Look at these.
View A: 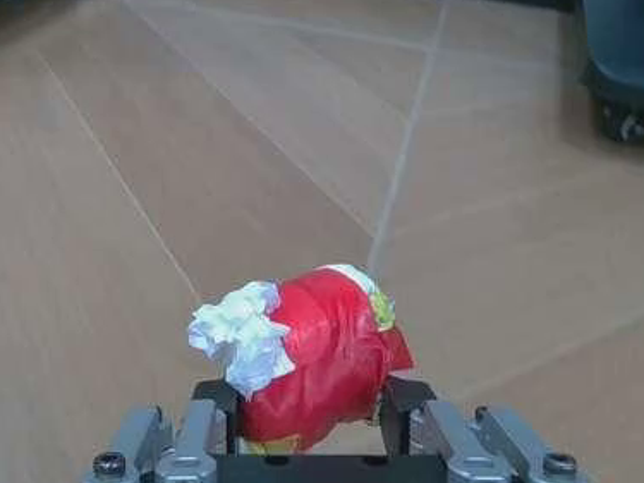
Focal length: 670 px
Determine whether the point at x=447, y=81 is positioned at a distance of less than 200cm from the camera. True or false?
True.

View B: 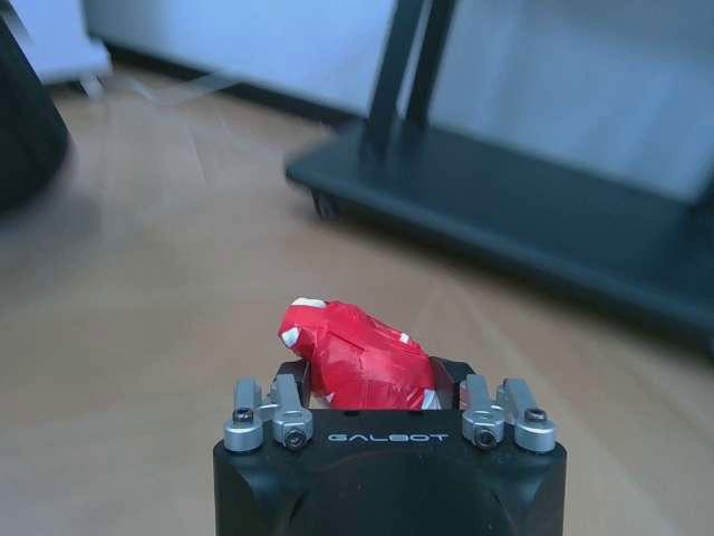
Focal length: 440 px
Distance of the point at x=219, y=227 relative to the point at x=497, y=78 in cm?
About 61.8cm.

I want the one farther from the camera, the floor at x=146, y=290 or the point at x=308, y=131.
The point at x=308, y=131.

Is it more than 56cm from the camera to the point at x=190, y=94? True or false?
True.

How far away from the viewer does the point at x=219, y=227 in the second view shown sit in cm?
About 61.3cm.

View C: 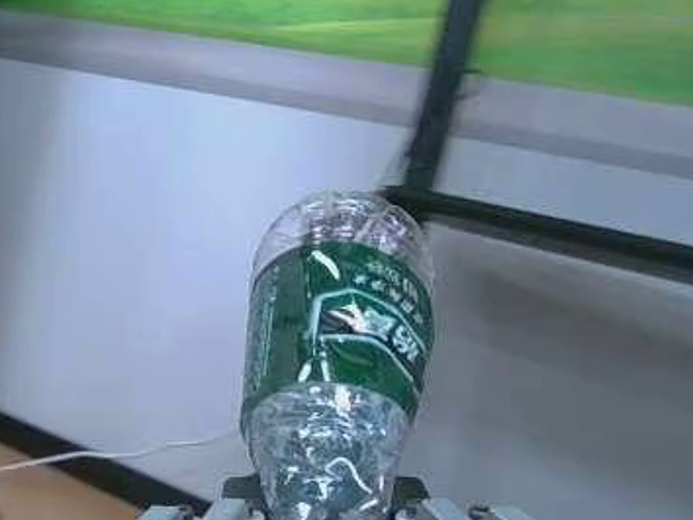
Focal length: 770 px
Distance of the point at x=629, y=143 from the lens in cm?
About 100.7cm.

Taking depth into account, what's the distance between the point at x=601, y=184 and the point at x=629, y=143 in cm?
About 5.9cm.

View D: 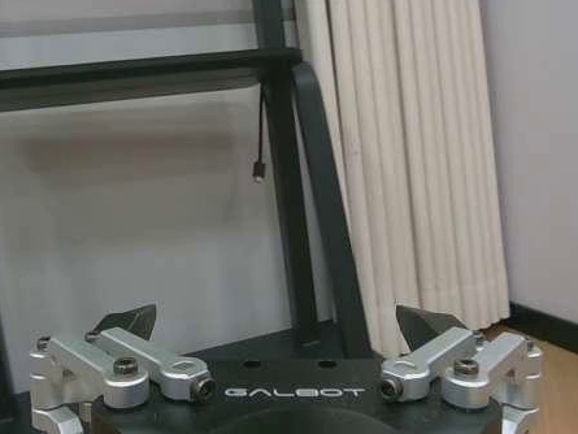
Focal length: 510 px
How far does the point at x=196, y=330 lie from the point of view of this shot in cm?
About 100.0cm.

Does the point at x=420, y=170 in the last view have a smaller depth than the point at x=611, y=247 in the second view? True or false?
False.

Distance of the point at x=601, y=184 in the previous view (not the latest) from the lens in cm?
About 101.5cm.

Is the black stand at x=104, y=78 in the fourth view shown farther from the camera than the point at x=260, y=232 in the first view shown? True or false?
True.

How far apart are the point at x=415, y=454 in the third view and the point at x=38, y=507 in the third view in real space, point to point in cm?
About 59.0cm.

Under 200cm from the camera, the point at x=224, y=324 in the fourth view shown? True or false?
True.

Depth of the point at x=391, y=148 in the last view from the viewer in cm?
About 95.7cm.

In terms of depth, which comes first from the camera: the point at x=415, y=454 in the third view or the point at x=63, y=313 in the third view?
The point at x=415, y=454 in the third view.

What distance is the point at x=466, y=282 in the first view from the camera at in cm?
About 45.9cm.

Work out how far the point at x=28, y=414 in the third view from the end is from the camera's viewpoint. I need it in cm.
About 34.5cm.

